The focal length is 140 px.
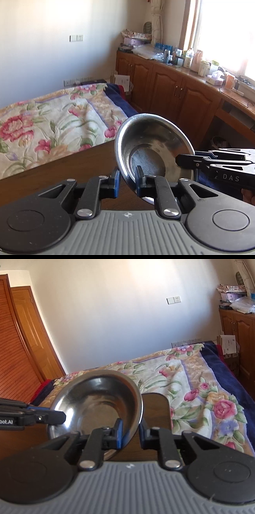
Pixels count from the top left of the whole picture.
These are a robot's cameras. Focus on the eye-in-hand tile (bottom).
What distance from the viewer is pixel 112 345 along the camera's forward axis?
1.972 meters

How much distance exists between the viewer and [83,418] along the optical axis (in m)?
0.187

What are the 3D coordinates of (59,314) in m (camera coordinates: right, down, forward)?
(-1.033, -1.080, 1.827)

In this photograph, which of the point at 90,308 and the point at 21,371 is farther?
the point at 90,308

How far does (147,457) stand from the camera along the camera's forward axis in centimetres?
16.6

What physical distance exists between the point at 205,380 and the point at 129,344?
1400 mm

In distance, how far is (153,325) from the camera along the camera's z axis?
1726 mm

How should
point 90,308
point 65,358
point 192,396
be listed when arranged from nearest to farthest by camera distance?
point 192,396 → point 90,308 → point 65,358

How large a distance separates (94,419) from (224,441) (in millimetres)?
439

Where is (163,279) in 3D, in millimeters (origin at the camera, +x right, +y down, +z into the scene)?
(435, -1308, 1378)

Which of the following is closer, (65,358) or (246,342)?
(246,342)

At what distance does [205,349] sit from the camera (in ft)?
3.076

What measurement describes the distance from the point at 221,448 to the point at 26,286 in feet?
8.898

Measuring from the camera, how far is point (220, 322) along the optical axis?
148.2 cm

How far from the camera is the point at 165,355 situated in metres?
1.090

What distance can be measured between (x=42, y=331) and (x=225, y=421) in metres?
2.435

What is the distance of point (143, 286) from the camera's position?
58.25 inches

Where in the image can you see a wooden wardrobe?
(2, 346)
